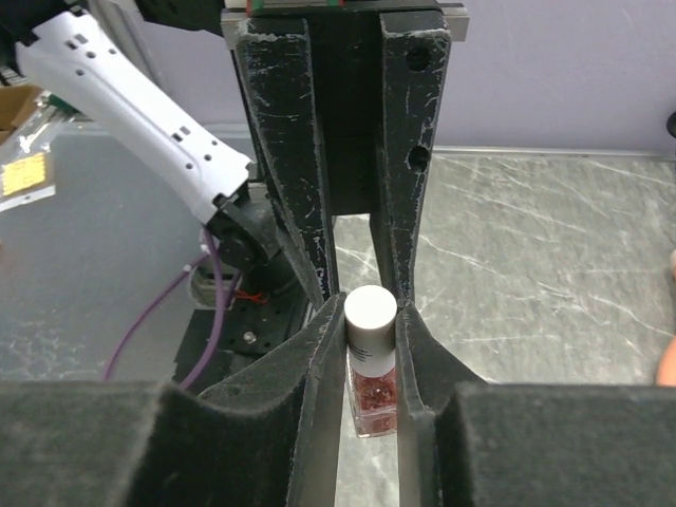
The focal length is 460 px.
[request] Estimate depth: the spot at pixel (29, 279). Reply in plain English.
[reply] Measured from the camera, the spot at pixel (29, 279) is 61.6 cm away.
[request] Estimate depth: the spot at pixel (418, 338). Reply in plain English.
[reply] Measured from the camera, the spot at pixel (418, 338) is 10.4 cm away.
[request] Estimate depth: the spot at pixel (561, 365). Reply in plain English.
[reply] Measured from the camera, the spot at pixel (561, 365) is 43.5 cm away.
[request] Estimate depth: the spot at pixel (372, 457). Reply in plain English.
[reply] Measured from the camera, the spot at pixel (372, 457) is 41.5 cm away.
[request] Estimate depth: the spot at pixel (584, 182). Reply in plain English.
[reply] Measured from the camera, the spot at pixel (584, 182) is 57.9 cm away.
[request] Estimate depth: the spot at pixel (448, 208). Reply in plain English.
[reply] Measured from the camera, the spot at pixel (448, 208) is 58.7 cm away.
